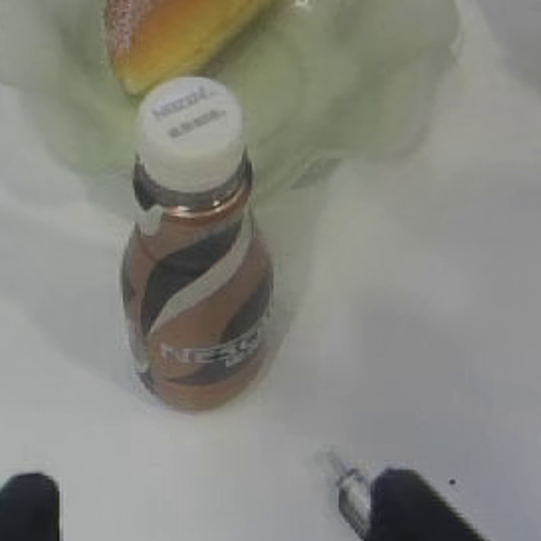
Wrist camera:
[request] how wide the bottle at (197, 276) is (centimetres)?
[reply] Roughly 4.5 cm
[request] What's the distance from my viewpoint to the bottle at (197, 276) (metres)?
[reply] Roughly 0.321 m
